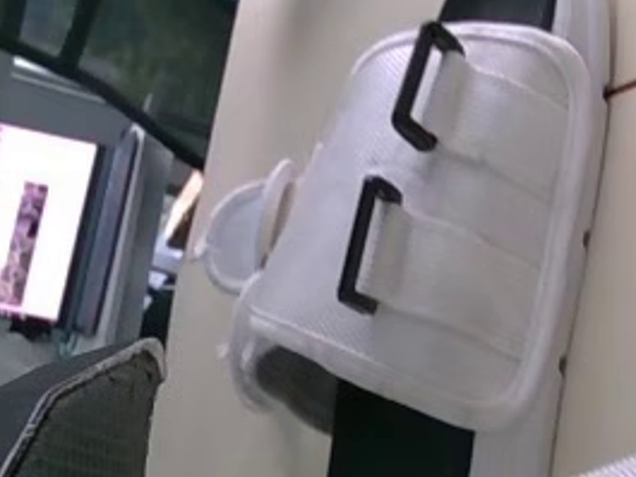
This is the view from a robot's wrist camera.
Q1. For this image, is the spot at pixel (517, 447) less than 4 inches away from the camera?
A1. No

Q2. What's the range from the camera to the spot at pixel (529, 473)?
A2. 9 inches

Q3. What distance is the spot at pixel (618, 315) from the camera at?
A3. 8 inches

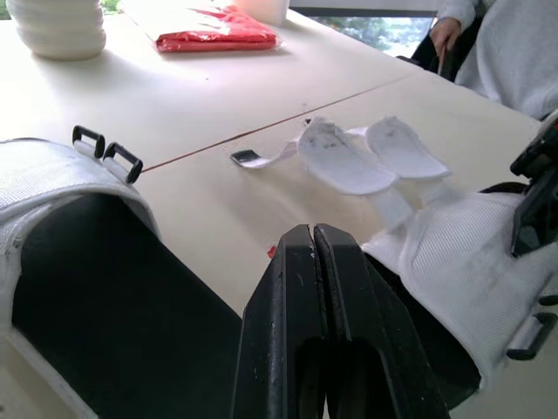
Q4. For this image, is the spot at pixel (132, 232) less than 15 inches away from the camera?
A4. Yes

Q5. What's the range from the camera to the spot at pixel (227, 240)?
A5. 10 inches

Q6. What distance is the spot at pixel (472, 266) from the camera at?
A6. 7 inches

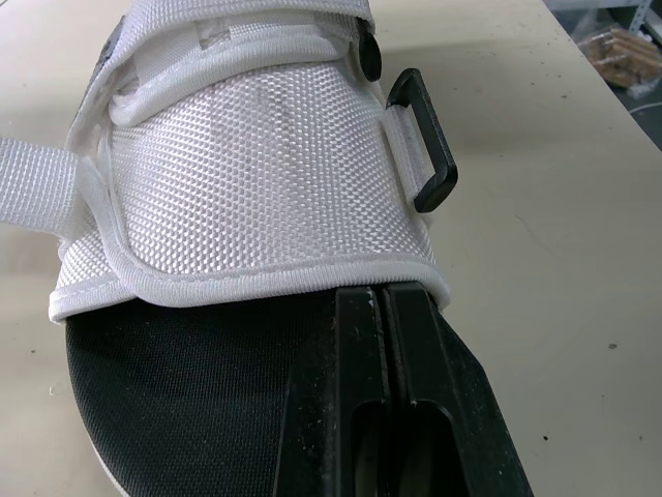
Q7. For this image, is the spot at pixel (42, 415) less than 3 inches away from the camera?
A7. No

Q8. What's the range from the camera to the spot at pixel (435, 274)?
A8. 4 inches

Q9. What distance is the spot at pixel (389, 250) from the camera at?
A9. 3 inches

